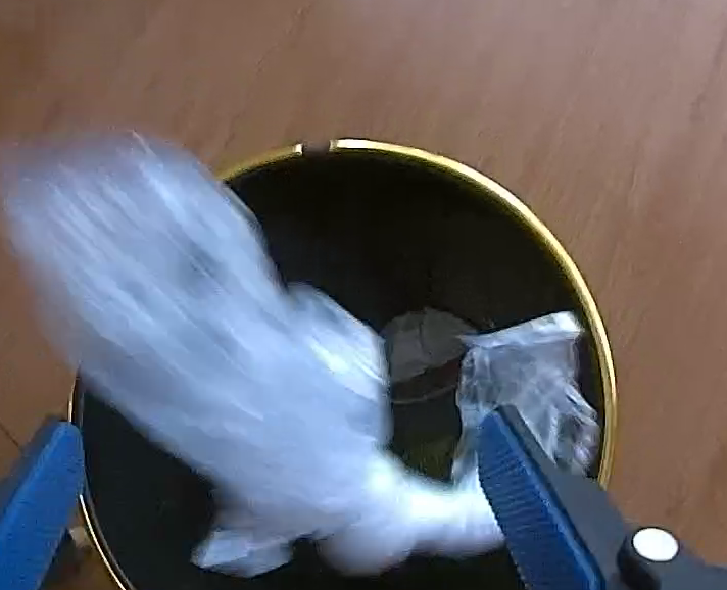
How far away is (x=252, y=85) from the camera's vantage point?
614 millimetres

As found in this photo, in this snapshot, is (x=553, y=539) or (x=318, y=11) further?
(x=318, y=11)

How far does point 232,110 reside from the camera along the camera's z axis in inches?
24.10

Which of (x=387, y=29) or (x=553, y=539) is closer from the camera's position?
(x=553, y=539)

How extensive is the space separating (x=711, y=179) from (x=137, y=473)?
0.50m

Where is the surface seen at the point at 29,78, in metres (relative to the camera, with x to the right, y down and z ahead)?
(-0.439, -0.288, 0.710)

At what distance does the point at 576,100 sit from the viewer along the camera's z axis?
0.53 meters

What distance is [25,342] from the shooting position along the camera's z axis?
60.4 cm

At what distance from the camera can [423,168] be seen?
0.27m

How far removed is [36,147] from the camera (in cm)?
67.0

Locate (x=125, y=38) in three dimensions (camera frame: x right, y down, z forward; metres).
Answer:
(-0.287, -0.315, 0.681)

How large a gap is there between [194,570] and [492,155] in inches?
16.20

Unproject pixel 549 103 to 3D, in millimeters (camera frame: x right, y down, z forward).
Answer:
(174, -171, 537)

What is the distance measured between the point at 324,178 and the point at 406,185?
1.58 inches

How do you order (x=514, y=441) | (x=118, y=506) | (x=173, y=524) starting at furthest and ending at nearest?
(x=173, y=524)
(x=118, y=506)
(x=514, y=441)

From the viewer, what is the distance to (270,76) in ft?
2.01

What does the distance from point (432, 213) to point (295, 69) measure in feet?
1.22

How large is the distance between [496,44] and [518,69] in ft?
0.12

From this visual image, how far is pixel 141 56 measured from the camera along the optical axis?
66.4cm

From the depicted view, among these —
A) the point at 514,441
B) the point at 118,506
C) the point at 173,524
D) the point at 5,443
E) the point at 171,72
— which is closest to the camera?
the point at 514,441

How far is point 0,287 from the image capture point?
0.63 m

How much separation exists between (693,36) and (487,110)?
0.772 ft
